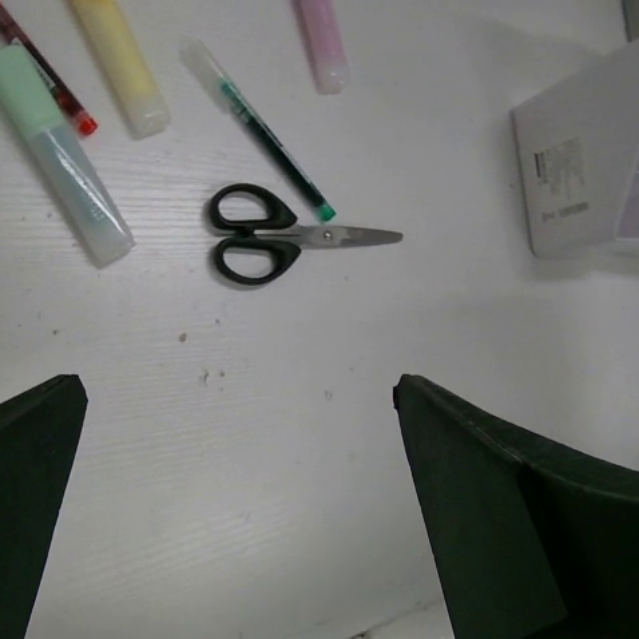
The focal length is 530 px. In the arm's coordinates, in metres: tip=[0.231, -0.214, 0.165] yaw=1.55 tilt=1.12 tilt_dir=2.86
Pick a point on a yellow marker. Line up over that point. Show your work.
Yellow marker: at (103, 20)
Going straight down, the gripper lands at: (115, 399)
Offset right in the image ≈ -0.019 m
Offset up in the image ≈ 0.211 m
Image right, in the arm's axes = (cos(yaw), sin(yaw)) = (cos(1.55), sin(1.55)) = (0.021, 1.000)
Image up, in the arm's axes = (-sin(yaw), cos(yaw)) = (-1.000, 0.021)
Move = offset right × image right + offset up × image up = -0.019 × (0.021, 1.000) + 0.211 × (-1.000, 0.021) = (-0.211, -0.015) m
Target = tip + move = (0.231, -0.214) + (-0.211, -0.015) = (0.020, -0.229) m
Distance to move = √((-0.211)² + (-0.015)²) = 0.212 m
Lined up to begin with (within 0.02 m)? 0.212 ≥ 0.02, so no
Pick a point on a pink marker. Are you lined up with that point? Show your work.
Pink marker: at (332, 72)
Going straight down, the gripper lands at: (115, 399)
Offset right in the image ≈ 0.138 m
Offset up in the image ≈ 0.230 m
Image right, in the arm's axes = (cos(yaw), sin(yaw)) = (cos(1.55), sin(1.55)) = (0.021, 1.000)
Image up, in the arm's axes = (-sin(yaw), cos(yaw)) = (-1.000, 0.021)
Move = offset right × image right + offset up × image up = 0.138 × (0.021, 1.000) + 0.230 × (-1.000, 0.021) = (-0.227, 0.143) m
Target = tip + move = (0.231, -0.214) + (-0.227, 0.143) = (0.004, -0.071) m
Distance to move = √((-0.227)² + 0.143²) = 0.268 m
Lined up (within 0.02 m)? 0.268 ≥ 0.02, so no
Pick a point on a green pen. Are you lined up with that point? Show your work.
Green pen: at (205, 66)
Going straight down, the gripper lands at: (115, 399)
Offset right in the image ≈ 0.046 m
Offset up in the image ≈ 0.210 m
Image right, in the arm's axes = (cos(yaw), sin(yaw)) = (cos(1.55), sin(1.55)) = (0.021, 1.000)
Image up, in the arm's axes = (-sin(yaw), cos(yaw)) = (-1.000, 0.021)
Move = offset right × image right + offset up × image up = 0.046 × (0.021, 1.000) + 0.210 × (-1.000, 0.021) = (-0.209, 0.050) m
Target = tip + move = (0.231, -0.214) + (-0.209, 0.050) = (0.022, -0.164) m
Distance to move = √((-0.209)² + 0.050²) = 0.215 m
Lined up (within 0.02 m)? 0.215 ≥ 0.02, so no
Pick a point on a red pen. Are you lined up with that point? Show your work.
Red pen: at (3, 20)
Going straight down, the gripper lands at: (115, 399)
Offset right in the image ≈ -0.069 m
Offset up in the image ≈ 0.197 m
Image right, in the arm's axes = (cos(yaw), sin(yaw)) = (cos(1.55), sin(1.55)) = (0.021, 1.000)
Image up, in the arm's axes = (-sin(yaw), cos(yaw)) = (-1.000, 0.021)
Move = offset right × image right + offset up × image up = -0.069 × (0.021, 1.000) + 0.197 × (-1.000, 0.021) = (-0.198, -0.065) m
Target = tip + move = (0.231, -0.214) + (-0.198, -0.065) = (0.033, -0.279) m
Distance to move = √((-0.198)² + (-0.065)²) = 0.208 m
Lined up (within 0.02 m)? 0.208 ≥ 0.02, so no
